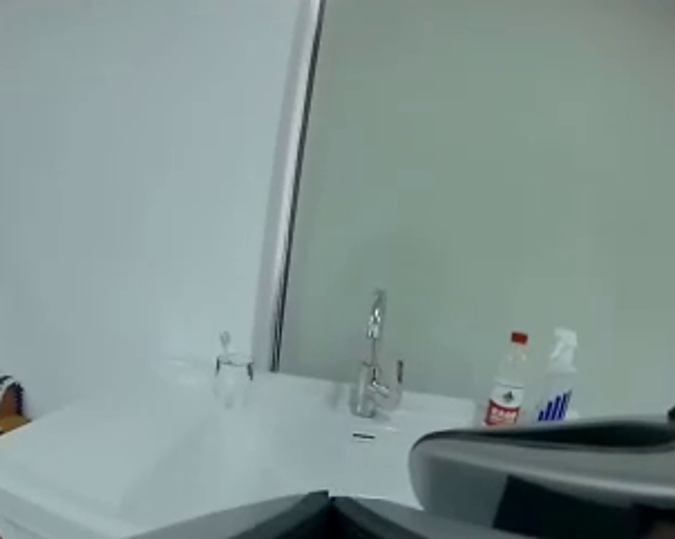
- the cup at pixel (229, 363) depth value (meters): 0.620
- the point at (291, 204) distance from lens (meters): 0.897
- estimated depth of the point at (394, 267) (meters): 0.878
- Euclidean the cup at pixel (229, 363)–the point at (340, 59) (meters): 0.866
